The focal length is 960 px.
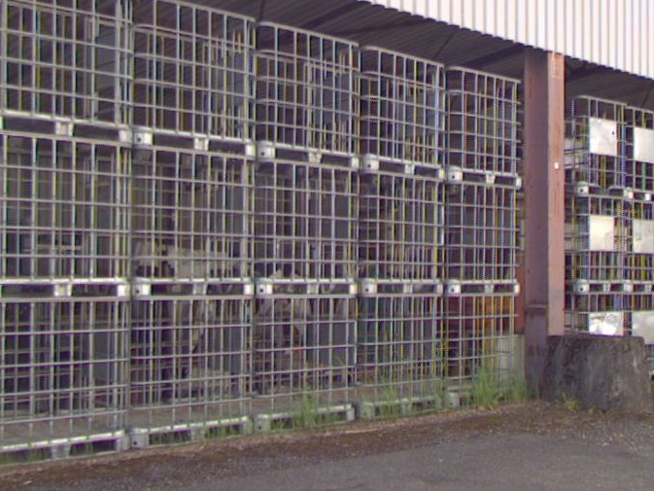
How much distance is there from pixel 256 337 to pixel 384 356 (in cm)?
244

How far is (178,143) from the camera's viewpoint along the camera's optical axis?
8.21m

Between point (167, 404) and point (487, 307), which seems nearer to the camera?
point (167, 404)

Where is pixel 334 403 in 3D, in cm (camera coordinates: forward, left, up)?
(875, -7, -138)

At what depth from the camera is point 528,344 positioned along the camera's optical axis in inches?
445

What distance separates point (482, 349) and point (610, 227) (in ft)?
8.84

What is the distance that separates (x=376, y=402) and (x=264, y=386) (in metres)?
1.20

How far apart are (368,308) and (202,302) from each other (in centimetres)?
239

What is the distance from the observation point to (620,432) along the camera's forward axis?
874 centimetres

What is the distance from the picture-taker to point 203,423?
25.5 feet

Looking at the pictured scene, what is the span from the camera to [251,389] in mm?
9800

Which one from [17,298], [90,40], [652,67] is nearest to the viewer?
[90,40]

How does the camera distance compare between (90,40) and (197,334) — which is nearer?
(90,40)

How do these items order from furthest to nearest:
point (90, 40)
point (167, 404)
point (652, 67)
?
point (652, 67) > point (167, 404) > point (90, 40)

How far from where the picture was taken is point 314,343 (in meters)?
8.62

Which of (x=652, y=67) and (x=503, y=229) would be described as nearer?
(x=503, y=229)

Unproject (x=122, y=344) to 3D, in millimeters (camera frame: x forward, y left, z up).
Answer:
(8466, 1796, -848)

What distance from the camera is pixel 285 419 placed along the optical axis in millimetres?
8592

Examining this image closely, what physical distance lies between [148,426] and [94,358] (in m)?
0.75

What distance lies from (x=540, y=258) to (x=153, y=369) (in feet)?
17.9

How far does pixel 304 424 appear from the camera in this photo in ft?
27.7

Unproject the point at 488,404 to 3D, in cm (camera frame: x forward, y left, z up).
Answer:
(1003, -168, -160)

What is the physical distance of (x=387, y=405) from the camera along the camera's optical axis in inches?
363
